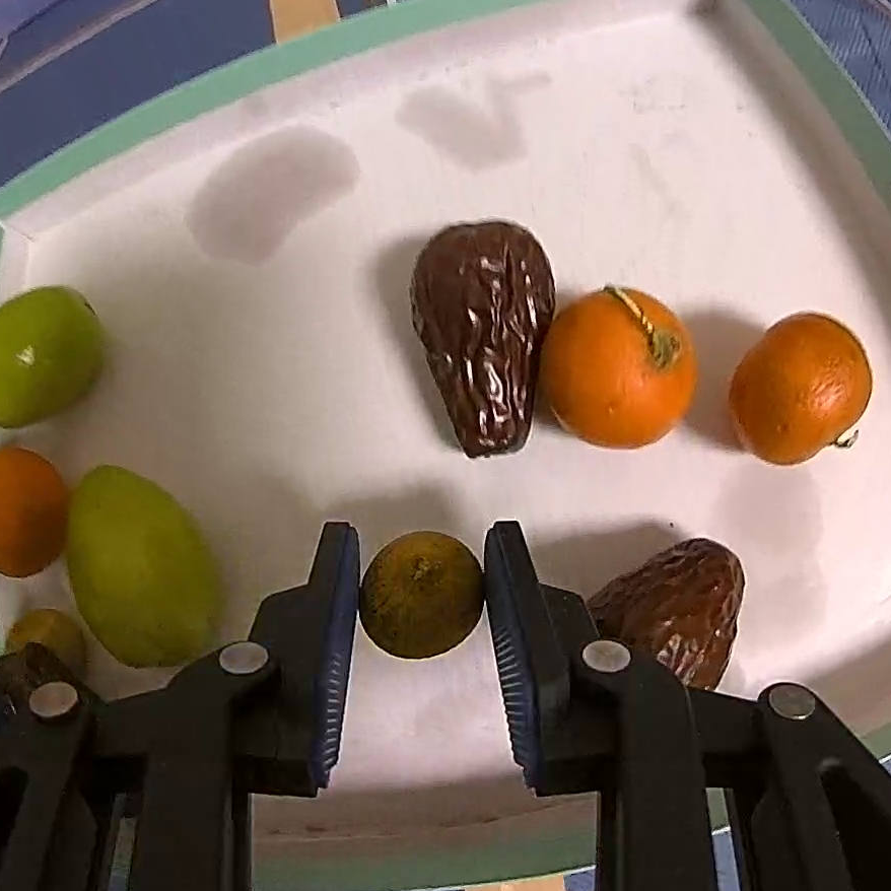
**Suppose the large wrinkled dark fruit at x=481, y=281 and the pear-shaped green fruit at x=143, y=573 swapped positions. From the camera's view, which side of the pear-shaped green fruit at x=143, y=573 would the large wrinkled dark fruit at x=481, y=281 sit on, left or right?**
Left

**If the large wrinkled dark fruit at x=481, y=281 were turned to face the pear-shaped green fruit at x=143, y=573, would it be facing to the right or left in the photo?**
Left

